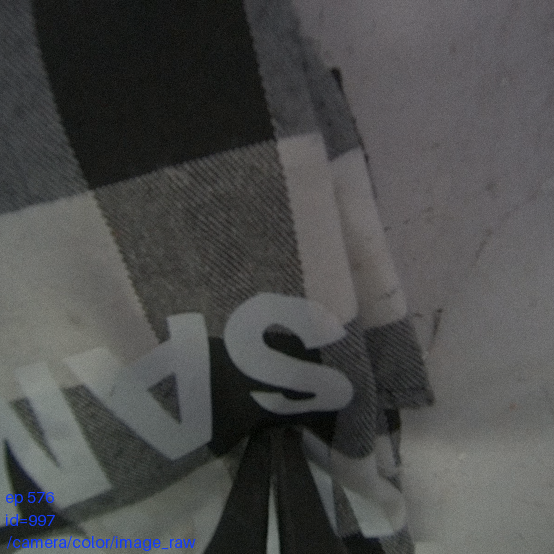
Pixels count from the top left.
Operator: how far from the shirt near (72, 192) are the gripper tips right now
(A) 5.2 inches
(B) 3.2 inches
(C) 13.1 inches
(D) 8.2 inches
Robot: B
